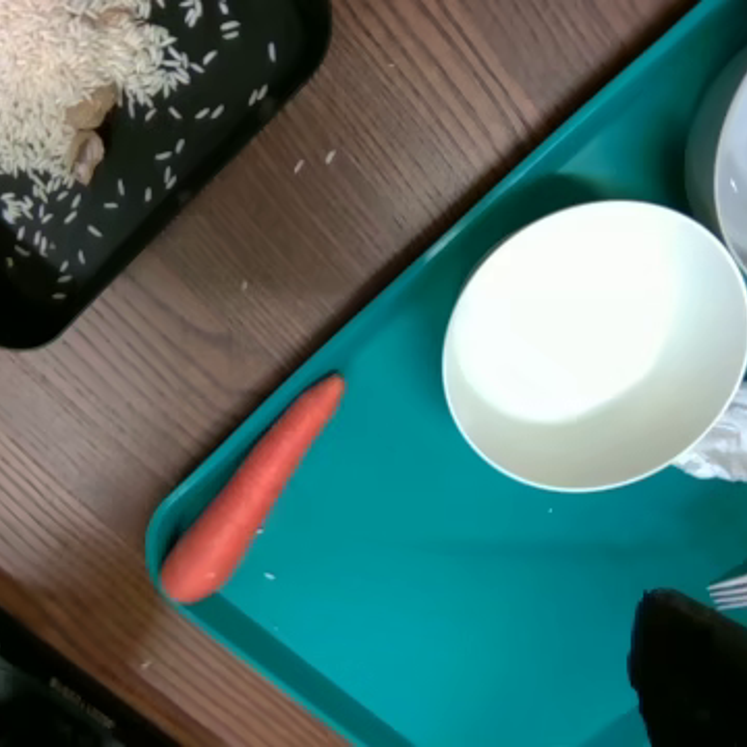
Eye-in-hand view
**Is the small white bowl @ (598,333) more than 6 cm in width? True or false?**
true

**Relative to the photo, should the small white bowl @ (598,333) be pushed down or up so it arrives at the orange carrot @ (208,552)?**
down

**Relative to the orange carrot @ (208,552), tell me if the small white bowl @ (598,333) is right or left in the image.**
right

